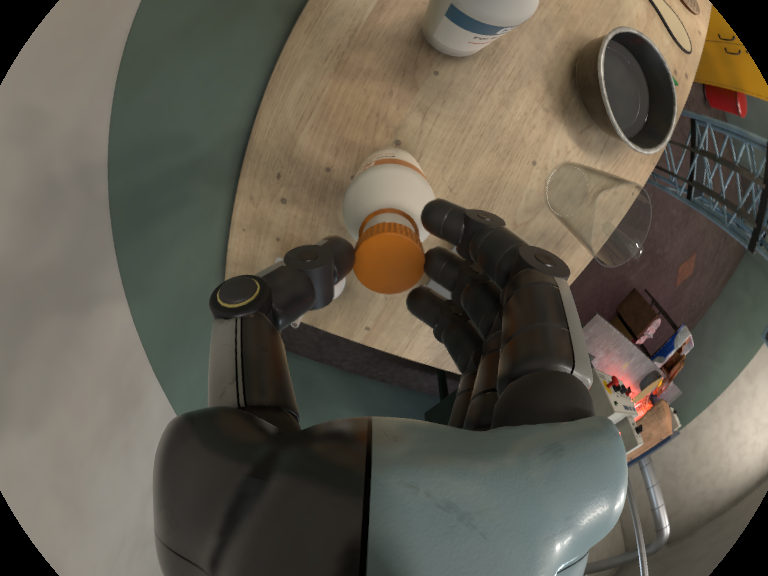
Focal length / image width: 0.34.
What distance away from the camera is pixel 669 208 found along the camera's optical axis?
1.06 metres

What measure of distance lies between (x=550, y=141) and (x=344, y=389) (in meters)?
2.07

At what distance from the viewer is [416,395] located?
2267 mm

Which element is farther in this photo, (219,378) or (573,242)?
(573,242)

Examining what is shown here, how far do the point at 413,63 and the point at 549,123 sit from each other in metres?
0.21

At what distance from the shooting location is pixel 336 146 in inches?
12.81

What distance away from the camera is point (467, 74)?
0.25 metres

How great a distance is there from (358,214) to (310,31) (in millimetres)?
296

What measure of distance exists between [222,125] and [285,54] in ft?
0.45

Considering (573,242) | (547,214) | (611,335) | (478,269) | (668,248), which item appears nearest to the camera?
(478,269)

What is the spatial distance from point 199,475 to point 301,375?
2086mm

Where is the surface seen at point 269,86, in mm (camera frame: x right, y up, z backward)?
(-160, 282, -265)

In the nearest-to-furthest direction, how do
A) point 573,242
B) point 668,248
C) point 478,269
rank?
point 478,269 → point 573,242 → point 668,248

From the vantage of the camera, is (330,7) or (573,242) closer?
(330,7)

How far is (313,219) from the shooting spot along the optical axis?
1.293ft

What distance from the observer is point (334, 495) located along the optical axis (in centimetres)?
2.1

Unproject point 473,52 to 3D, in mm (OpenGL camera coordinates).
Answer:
(111, 293, -219)

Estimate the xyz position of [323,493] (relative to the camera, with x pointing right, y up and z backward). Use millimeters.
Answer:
(-7, -22, -22)

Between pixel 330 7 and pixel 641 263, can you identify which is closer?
pixel 330 7

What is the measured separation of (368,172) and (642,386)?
199.8 cm

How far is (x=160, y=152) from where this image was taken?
0.15 meters

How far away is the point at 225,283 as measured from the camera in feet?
0.32

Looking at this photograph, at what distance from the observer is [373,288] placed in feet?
0.54
